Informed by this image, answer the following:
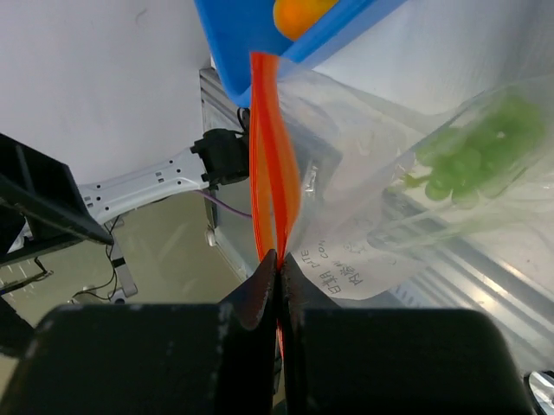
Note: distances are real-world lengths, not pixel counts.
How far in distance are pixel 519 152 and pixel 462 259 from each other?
156 mm

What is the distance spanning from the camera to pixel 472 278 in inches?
14.91

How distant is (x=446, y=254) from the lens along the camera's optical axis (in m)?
0.396

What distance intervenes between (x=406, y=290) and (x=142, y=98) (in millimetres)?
665

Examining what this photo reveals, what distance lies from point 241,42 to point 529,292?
0.423m

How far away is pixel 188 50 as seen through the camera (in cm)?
74.1

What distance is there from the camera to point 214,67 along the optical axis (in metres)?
0.763

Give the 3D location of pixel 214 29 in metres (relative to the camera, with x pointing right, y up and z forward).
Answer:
(-0.070, 0.207, 0.393)

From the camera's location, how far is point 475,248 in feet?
1.190

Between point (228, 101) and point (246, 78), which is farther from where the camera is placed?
point (228, 101)

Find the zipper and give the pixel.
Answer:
(273,156)

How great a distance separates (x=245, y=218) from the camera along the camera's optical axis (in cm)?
85.6

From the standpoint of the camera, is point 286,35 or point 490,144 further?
point 286,35

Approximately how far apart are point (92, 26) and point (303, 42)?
1.717 ft

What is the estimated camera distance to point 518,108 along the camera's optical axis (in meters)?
0.267

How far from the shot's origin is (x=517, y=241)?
0.324 meters

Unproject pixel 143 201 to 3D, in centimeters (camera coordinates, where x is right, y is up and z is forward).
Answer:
(-20.1, 0.2, 51.1)

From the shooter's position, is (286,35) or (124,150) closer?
(286,35)
